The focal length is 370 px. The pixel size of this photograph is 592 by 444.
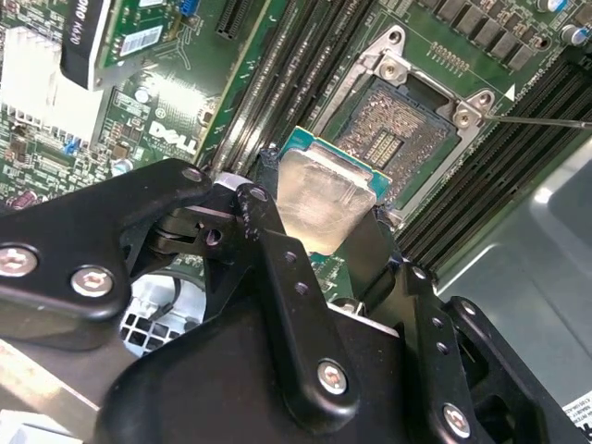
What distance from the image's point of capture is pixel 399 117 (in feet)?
0.60

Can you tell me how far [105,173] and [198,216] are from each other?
0.14 metres

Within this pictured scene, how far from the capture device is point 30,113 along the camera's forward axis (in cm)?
18.0

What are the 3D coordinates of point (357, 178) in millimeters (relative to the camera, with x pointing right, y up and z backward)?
(25, 16, -143)

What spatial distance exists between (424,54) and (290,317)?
0.15m

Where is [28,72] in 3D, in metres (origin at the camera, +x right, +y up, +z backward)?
(-0.124, 0.069, -0.169)

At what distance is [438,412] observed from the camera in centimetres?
6.6

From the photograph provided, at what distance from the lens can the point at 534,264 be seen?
19.2 cm

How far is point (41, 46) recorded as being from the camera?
0.16 meters

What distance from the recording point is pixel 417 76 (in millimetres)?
172

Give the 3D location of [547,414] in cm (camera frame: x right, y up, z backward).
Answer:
(5.8, -4.5, -8.3)

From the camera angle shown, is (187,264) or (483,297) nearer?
(483,297)

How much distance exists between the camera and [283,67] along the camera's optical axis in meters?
0.17

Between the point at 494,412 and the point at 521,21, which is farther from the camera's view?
the point at 521,21

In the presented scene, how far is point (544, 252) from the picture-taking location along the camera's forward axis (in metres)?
0.19

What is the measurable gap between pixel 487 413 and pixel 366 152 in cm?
13.4

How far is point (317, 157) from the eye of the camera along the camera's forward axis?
0.14 meters

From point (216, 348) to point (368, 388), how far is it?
0.103 feet

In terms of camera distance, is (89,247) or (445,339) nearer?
(89,247)

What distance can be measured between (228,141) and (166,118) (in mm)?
34

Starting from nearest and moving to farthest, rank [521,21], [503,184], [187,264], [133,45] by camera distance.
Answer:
[133,45], [521,21], [503,184], [187,264]

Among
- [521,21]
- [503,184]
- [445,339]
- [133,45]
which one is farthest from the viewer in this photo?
[503,184]

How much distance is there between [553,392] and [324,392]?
153 mm
